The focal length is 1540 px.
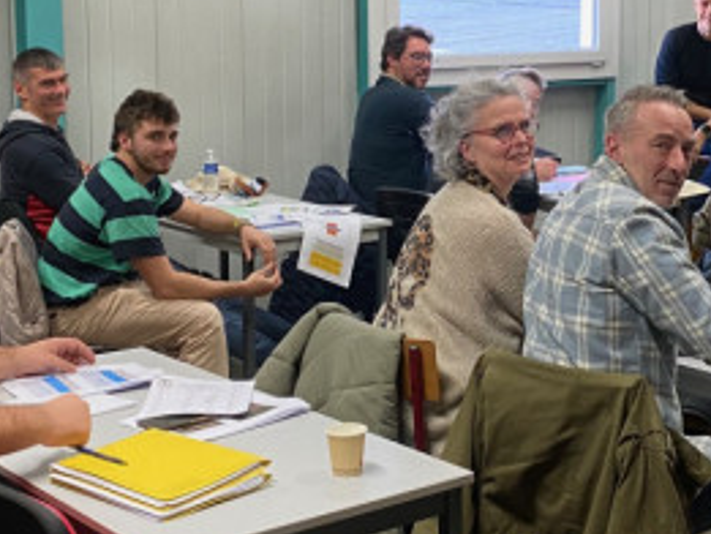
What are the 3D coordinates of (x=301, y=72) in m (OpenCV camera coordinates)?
(-0.25, -0.90, 7.14)

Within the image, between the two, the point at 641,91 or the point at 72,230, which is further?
the point at 72,230

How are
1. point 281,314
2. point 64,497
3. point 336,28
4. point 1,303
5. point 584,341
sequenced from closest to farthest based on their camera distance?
point 64,497, point 584,341, point 1,303, point 281,314, point 336,28

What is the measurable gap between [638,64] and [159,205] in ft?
14.1

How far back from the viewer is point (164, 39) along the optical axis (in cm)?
667

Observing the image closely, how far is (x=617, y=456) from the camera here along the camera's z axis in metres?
2.56

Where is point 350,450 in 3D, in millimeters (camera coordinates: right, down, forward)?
(-8, 297, 2502)

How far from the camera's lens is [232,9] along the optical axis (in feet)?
22.5

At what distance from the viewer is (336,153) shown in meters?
7.36

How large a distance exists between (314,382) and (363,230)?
7.39 ft

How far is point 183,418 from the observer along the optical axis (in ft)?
9.37

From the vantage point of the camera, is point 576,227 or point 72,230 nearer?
point 576,227

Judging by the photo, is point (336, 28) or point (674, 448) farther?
point (336, 28)

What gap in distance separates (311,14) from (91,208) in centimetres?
313

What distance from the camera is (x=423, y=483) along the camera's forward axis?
97.7 inches

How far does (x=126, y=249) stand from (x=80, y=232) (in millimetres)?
134

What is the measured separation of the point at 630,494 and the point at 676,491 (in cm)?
12

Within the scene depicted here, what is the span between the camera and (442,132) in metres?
3.64

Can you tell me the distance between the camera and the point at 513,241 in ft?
10.9

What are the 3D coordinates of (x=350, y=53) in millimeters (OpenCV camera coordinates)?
(-24, -1014, 7292)

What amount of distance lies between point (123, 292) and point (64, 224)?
25 centimetres

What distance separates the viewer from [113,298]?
4.29 meters

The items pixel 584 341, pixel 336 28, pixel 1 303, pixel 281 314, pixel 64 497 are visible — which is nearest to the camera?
pixel 64 497
